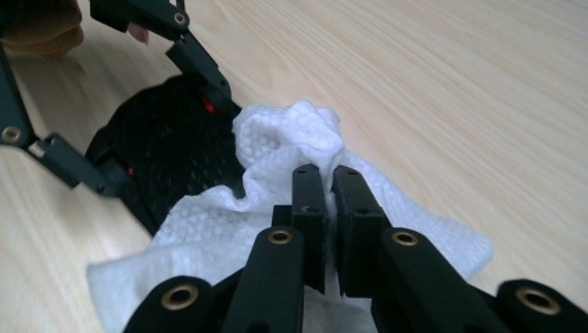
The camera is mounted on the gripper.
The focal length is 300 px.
Input: hey which is further back, pixel (362, 14) or the white textured wipe at (291, 146)
Output: pixel (362, 14)
Input: Which is closer to the camera if you compare pixel (343, 33) and pixel (540, 183)?
Output: pixel (540, 183)
Input: Work out how far pixel (362, 14) is from the white textured wipe at (291, 146). Use cm. Just the number.
Output: 22.4
Input: quick check: pixel (126, 199) or pixel (218, 93) closer to cam?
Output: pixel (126, 199)
